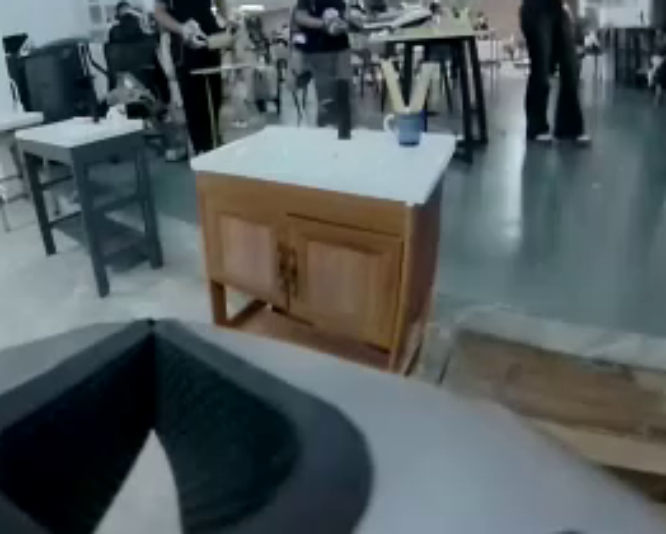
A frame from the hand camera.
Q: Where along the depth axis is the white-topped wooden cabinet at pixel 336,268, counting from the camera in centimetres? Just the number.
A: 94.2
